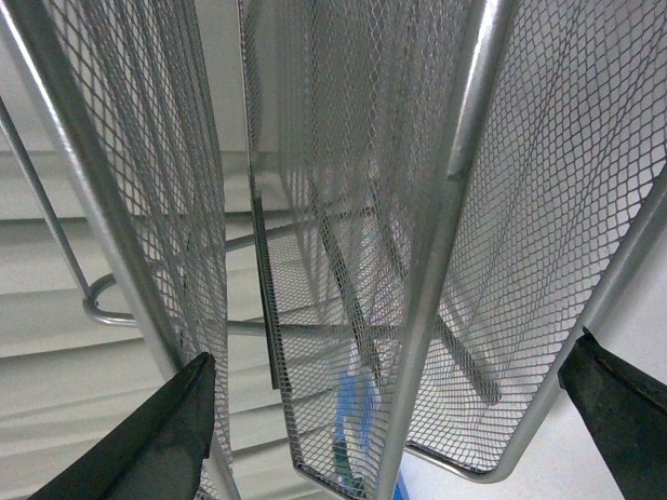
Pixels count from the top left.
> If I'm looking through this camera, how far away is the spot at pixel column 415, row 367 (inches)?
The camera is 4.4 in from the spot at pixel column 415, row 367.
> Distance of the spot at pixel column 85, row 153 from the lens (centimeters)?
Estimated at 7.0 cm.
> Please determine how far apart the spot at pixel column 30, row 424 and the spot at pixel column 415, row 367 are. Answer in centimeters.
Estimated: 66.7 cm.
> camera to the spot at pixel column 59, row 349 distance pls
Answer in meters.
Estimated at 0.507 m.
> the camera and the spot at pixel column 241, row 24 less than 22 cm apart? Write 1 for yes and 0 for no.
0
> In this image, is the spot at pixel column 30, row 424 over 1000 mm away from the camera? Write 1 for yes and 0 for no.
0
